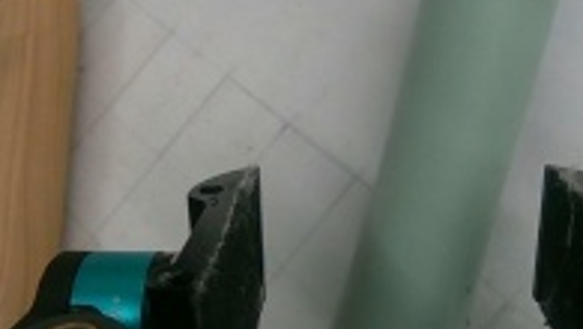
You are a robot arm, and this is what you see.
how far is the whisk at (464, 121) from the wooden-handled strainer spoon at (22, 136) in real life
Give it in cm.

9.0cm.

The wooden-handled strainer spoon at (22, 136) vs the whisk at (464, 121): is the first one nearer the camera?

No.

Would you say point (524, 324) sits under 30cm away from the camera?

Yes.

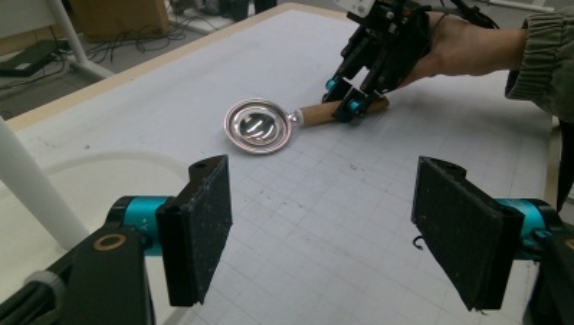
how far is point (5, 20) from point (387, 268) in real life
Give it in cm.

196.3cm.

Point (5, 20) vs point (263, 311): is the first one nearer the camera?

No.

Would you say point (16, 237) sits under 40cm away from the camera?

Yes.

